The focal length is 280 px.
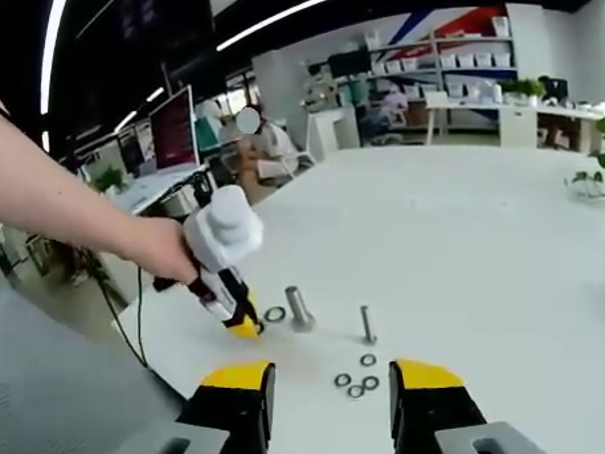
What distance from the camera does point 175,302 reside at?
1.706ft

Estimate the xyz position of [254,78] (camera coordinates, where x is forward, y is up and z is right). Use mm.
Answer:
(5714, 3388, -1127)

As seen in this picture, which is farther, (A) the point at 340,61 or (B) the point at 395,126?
(B) the point at 395,126

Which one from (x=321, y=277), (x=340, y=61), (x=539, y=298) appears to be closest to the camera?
(x=539, y=298)

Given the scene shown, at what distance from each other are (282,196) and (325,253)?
424mm

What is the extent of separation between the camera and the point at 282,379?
0.306 metres

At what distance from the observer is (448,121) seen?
14.361 ft

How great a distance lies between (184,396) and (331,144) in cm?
391.4

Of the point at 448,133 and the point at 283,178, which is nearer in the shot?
the point at 283,178

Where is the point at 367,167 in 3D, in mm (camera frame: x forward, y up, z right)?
(992, 220, 235)

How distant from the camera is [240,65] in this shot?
5.658 meters

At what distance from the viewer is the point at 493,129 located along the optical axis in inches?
151.54

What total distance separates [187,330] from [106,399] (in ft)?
0.661

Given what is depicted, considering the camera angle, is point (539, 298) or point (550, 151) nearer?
point (539, 298)

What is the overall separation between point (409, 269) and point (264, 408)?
401 mm

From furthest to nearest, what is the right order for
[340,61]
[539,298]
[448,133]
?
[448,133]
[340,61]
[539,298]

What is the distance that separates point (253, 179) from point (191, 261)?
254.6 cm

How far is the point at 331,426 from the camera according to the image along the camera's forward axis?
9.17 inches

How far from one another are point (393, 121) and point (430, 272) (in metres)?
4.750

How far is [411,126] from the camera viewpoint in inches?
183.55

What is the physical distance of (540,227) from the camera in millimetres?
408

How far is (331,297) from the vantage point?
424 millimetres

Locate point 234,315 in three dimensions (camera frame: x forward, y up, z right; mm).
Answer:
(332, -110, -85)
